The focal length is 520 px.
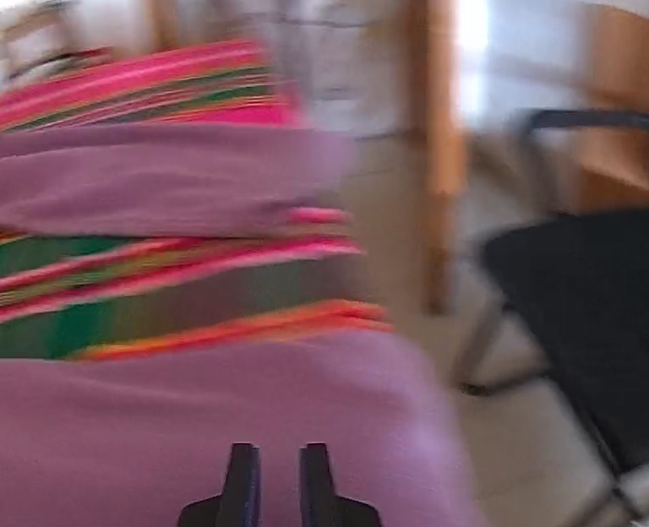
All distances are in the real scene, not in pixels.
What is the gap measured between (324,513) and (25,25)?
1480mm

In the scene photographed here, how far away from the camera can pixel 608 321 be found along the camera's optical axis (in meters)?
0.614

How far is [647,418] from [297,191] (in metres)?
0.482

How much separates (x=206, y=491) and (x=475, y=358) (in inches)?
34.03

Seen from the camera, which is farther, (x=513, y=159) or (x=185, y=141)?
(x=513, y=159)

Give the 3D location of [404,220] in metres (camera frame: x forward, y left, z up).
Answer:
(1.532, -0.236, 0.130)

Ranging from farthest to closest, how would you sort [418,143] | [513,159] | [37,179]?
[418,143] > [513,159] > [37,179]

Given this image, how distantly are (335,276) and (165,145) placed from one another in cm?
17.5

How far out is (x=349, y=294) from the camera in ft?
0.737

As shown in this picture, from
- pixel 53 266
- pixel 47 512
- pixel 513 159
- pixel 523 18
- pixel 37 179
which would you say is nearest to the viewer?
pixel 47 512

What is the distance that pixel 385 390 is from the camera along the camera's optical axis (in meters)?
0.177

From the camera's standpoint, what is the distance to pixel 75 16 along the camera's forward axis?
1.253m

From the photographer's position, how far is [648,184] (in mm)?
919

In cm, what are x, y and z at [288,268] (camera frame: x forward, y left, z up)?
(24.1, 1.6, -0.2)

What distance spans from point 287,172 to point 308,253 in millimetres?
71

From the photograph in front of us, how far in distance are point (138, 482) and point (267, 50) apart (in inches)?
70.30

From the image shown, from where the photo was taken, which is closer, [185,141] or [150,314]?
[150,314]

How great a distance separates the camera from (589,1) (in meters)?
0.991

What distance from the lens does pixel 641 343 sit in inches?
22.83

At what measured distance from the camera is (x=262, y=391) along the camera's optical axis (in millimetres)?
178

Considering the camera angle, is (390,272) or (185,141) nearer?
(185,141)

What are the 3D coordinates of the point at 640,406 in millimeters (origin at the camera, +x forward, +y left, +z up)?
(505, -368, -152)

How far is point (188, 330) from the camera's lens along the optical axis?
212 millimetres
